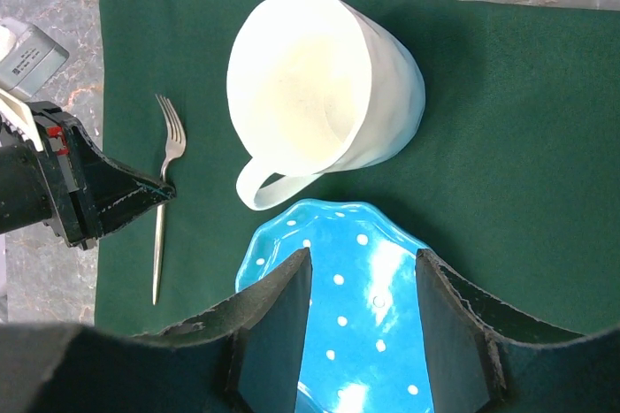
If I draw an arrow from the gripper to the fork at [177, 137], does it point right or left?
Left
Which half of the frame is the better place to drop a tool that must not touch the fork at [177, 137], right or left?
Right
